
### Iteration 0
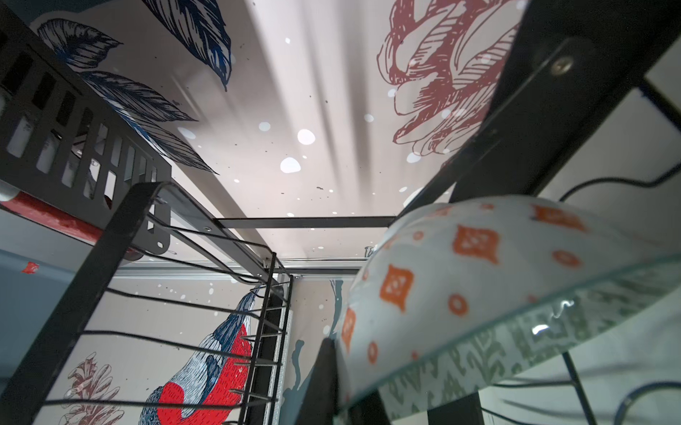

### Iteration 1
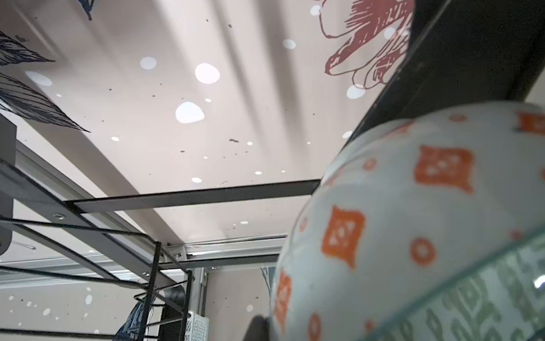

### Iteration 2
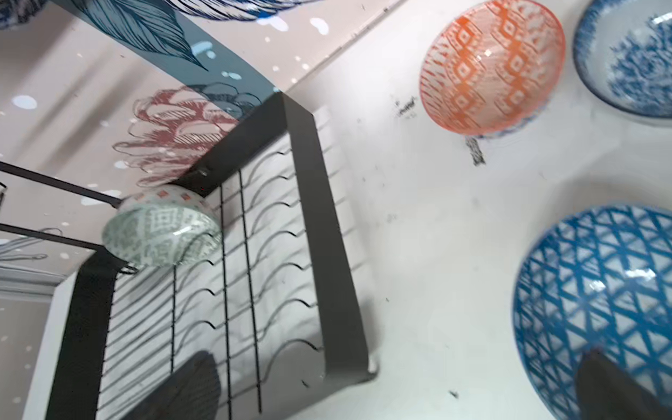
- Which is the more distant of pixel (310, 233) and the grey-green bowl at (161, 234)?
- The grey-green bowl at (161, 234)
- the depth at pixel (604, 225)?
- 0.195 m
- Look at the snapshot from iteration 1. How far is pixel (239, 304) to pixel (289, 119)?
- 0.386 m
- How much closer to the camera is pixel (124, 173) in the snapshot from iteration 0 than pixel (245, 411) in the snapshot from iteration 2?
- 0.154 m
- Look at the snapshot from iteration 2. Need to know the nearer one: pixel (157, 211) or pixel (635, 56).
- Pixel (635, 56)
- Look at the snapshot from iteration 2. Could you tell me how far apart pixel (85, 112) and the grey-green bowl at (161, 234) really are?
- 0.205 m
